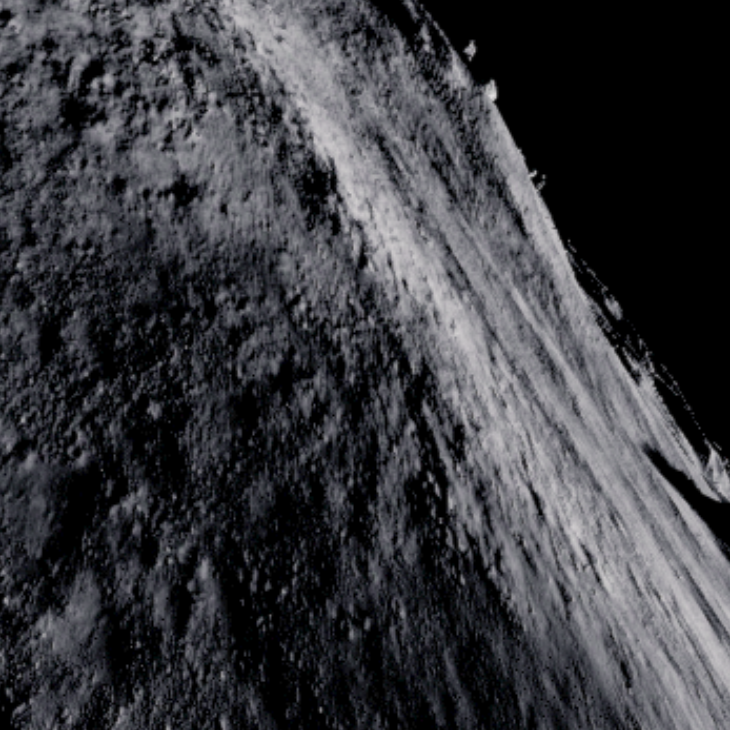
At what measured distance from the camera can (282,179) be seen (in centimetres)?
2047

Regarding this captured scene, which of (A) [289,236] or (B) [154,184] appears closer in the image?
(B) [154,184]

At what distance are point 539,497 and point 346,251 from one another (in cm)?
1017

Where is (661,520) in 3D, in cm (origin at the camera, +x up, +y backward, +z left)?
(-1055, -5548, -2093)

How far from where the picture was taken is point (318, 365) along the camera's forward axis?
15.8m

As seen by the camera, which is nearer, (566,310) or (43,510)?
(43,510)

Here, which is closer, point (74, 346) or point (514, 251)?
point (74, 346)

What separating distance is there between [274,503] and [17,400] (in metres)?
4.90

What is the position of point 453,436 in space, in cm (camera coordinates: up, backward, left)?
(-185, -2035, -236)

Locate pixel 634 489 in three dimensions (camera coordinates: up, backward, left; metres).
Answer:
(-8.12, -53.48, -18.55)

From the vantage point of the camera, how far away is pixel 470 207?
6407cm

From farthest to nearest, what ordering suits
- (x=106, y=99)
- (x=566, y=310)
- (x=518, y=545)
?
(x=566, y=310) > (x=518, y=545) > (x=106, y=99)

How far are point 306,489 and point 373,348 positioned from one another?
22.2 ft

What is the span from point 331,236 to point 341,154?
38.5ft

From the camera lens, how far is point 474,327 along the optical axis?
1354 inches

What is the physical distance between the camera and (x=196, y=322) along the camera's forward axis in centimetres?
1274

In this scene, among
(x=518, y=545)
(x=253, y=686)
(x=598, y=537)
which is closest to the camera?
(x=253, y=686)

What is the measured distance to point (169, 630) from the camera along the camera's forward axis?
30.2ft

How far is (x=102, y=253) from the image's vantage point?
37.5 ft

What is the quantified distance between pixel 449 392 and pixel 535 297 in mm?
48416

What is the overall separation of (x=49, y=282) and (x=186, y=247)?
158 inches

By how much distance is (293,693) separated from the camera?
1045cm

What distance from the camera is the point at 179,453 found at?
35.4 feet
